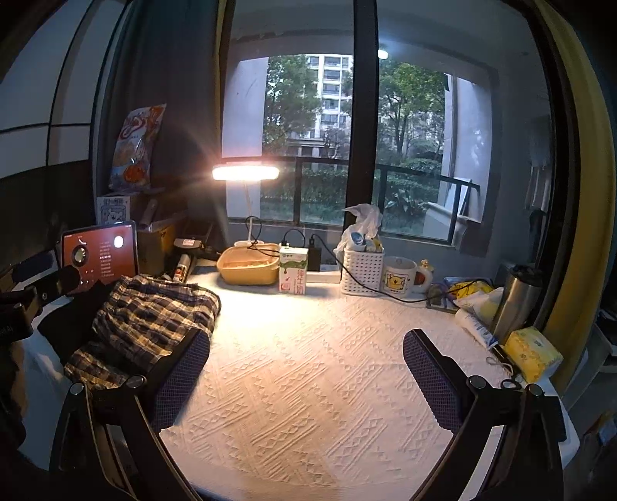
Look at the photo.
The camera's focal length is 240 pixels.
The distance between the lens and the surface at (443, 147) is 225 cm.
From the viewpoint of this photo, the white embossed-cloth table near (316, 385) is 32 cm away.
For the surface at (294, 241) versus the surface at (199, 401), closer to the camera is the surface at (199, 401).
